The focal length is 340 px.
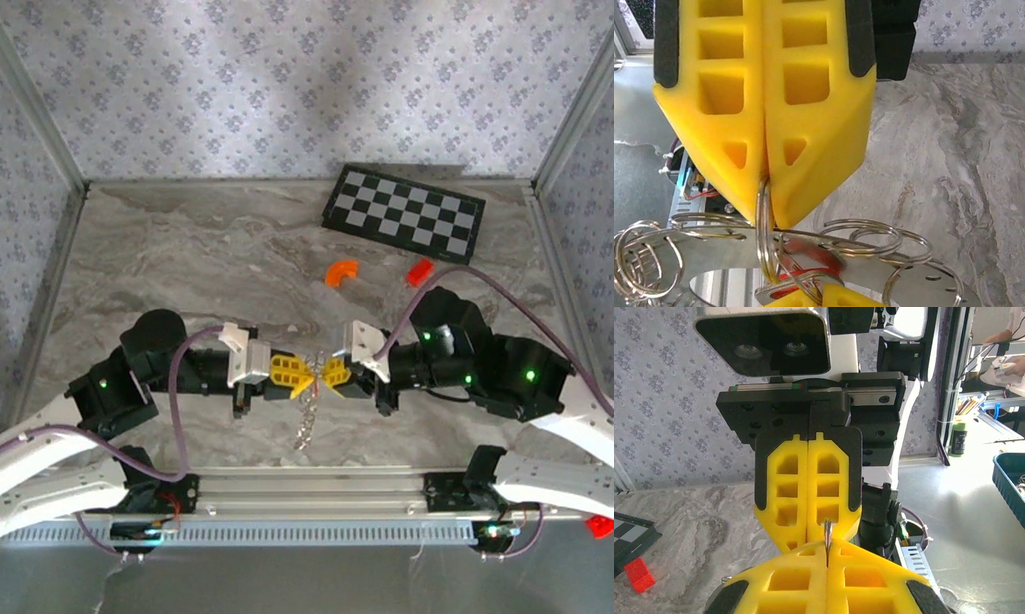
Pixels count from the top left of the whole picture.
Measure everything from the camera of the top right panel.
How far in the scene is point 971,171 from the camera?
21.29 inches

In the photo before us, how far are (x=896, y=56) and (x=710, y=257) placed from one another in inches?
4.03

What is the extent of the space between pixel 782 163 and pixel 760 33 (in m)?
0.031

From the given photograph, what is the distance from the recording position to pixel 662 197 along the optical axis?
1.586 ft

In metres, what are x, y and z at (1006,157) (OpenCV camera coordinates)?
(0.308, 0.006, 0.566)

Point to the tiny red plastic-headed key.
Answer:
[797, 274]

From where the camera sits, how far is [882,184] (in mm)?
517

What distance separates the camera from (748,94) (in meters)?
0.076

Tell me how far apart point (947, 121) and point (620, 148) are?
0.550m

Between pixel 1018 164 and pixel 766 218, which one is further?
pixel 1018 164

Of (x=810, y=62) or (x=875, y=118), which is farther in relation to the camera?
(x=875, y=118)

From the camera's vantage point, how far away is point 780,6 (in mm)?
82

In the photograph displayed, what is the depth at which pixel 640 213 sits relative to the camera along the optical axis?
46.4 cm

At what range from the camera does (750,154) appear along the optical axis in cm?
7.3

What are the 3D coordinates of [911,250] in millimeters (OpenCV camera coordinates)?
(122, 129, 446)

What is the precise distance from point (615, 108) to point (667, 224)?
27.2 cm

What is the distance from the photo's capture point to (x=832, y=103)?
0.076 m

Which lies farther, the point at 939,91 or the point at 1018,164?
the point at 939,91
